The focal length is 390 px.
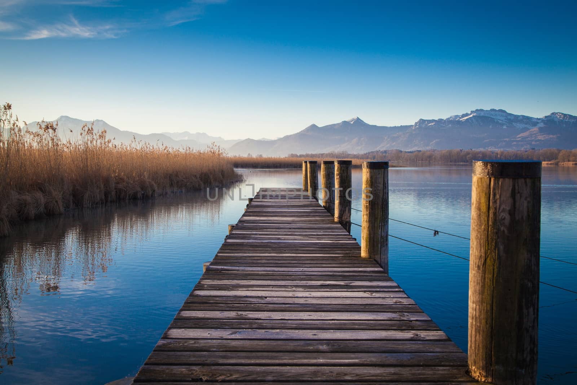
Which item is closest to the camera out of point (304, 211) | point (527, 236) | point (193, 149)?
point (527, 236)

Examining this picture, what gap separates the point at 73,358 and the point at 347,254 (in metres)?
2.52

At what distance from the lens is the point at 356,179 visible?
2386 centimetres

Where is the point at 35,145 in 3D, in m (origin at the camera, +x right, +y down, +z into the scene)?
(-5.87, -1.09, 9.13)

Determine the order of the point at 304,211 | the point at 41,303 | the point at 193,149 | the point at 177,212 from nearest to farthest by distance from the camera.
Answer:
the point at 41,303 → the point at 304,211 → the point at 177,212 → the point at 193,149

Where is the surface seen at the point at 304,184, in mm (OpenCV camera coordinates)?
(504, -233, 12062)

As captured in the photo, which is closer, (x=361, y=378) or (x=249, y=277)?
(x=361, y=378)

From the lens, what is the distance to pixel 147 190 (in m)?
12.4

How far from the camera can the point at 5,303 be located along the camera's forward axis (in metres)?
3.88

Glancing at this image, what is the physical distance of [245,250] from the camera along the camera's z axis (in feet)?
13.6

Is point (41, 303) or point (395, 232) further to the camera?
point (395, 232)

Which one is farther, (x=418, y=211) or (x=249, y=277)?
(x=418, y=211)

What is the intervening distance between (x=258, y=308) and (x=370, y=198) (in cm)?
172

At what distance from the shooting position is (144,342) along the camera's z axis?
3.21 m

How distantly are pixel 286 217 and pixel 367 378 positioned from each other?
195 inches

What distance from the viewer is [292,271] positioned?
333cm

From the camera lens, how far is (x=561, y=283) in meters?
5.34

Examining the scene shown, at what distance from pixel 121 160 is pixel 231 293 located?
10484 millimetres

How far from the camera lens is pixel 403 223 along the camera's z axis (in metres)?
9.60

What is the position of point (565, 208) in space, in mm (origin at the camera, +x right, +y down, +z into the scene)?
(8046, 471, 11406)

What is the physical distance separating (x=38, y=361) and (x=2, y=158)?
5854mm

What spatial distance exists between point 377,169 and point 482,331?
2162mm

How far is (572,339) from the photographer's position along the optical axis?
11.8 ft
